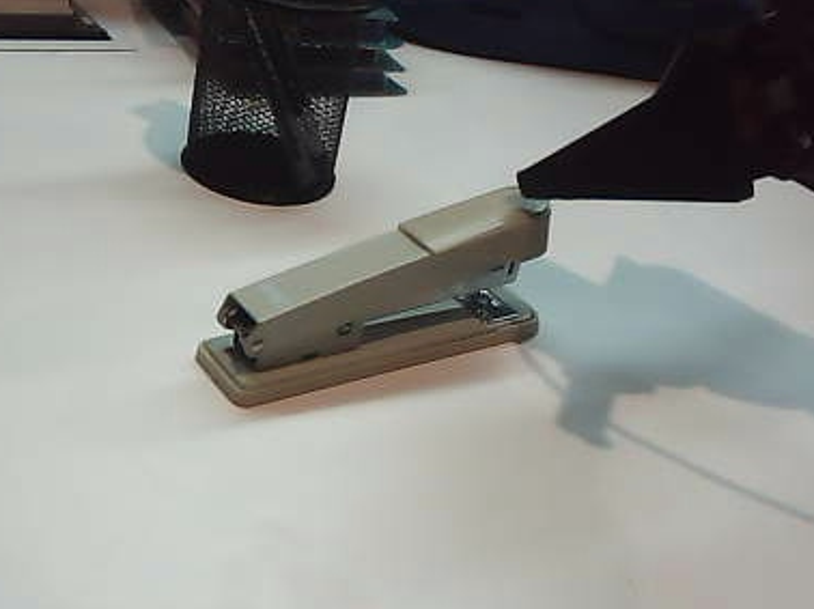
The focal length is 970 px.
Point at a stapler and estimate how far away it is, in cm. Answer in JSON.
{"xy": [416, 293], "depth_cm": 38.1}
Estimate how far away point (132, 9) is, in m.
0.701
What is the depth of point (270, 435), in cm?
34.8
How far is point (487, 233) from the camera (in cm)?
38.8
